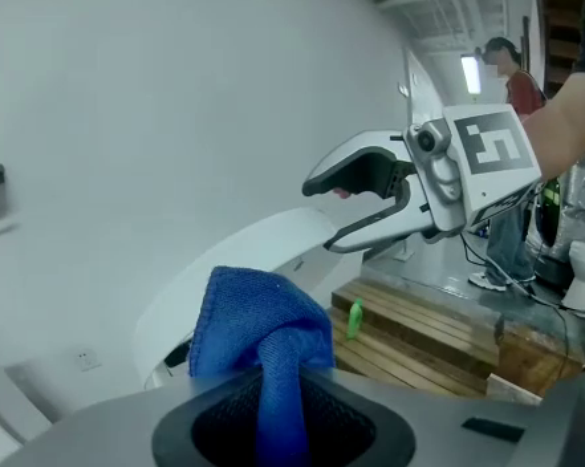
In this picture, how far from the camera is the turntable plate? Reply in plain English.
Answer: I can't spot any turntable plate.
Give a pixel on the cloth, and its distance along the optical axis in mm.
Answer: (252,325), 94mm
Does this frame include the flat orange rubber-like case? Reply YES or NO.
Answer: NO
